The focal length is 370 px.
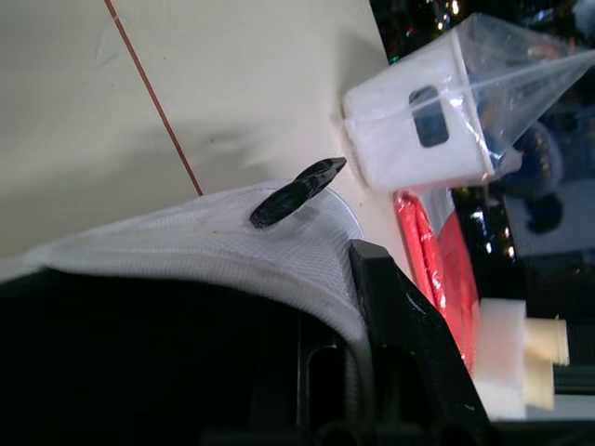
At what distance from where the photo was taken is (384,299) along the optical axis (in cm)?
6.5

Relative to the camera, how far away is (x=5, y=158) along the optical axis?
98 mm

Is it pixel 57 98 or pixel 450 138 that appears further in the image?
pixel 450 138

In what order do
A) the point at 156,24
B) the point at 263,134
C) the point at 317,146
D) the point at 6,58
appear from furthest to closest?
1. the point at 317,146
2. the point at 263,134
3. the point at 156,24
4. the point at 6,58

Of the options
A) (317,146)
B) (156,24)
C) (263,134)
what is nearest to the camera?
(156,24)

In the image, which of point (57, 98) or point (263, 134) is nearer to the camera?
point (57, 98)

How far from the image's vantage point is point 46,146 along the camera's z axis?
108 millimetres

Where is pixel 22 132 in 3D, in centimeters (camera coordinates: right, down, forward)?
(-8.0, -2.7, 10.3)

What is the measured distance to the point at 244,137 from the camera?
0.669ft

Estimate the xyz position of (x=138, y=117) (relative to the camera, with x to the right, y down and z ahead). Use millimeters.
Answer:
(-64, -43, 143)

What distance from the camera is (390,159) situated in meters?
0.28

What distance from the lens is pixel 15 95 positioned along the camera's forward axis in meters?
0.10

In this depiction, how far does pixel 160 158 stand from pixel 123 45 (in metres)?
0.05

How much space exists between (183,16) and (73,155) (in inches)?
4.00

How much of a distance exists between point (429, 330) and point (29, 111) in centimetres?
12.3

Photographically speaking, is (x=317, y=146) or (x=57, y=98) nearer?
(x=57, y=98)

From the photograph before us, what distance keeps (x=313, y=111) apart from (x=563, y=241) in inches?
32.97

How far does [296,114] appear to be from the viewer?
0.899ft

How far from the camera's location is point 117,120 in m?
0.13

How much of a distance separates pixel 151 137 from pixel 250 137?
72mm

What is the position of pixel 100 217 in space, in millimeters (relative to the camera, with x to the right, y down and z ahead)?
(-66, -2, 120)

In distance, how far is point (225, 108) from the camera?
193 millimetres

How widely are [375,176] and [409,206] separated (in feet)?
0.42
